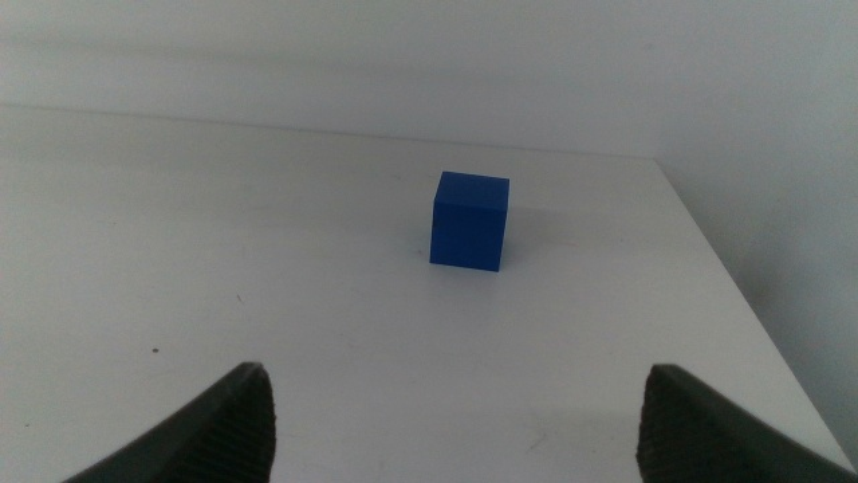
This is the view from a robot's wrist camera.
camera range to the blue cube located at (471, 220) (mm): 421
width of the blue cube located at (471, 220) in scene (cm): 5.1
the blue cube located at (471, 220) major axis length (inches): 2.8
